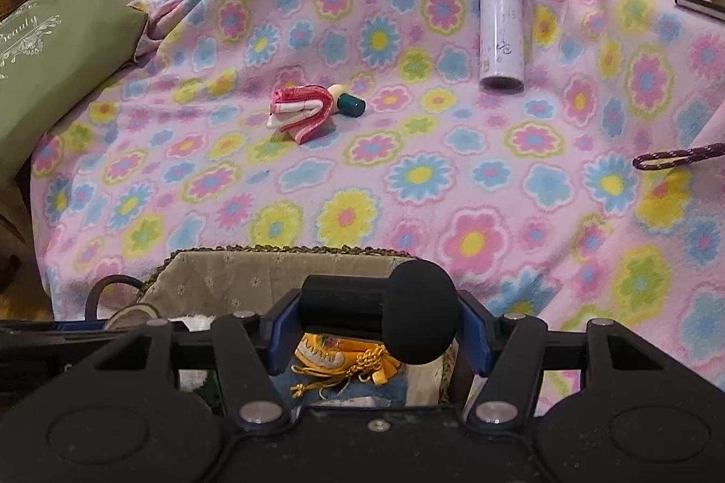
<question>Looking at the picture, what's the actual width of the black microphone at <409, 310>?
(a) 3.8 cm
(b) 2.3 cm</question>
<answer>b</answer>
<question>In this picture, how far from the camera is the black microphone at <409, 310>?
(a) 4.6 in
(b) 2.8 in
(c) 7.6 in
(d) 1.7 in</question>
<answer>a</answer>
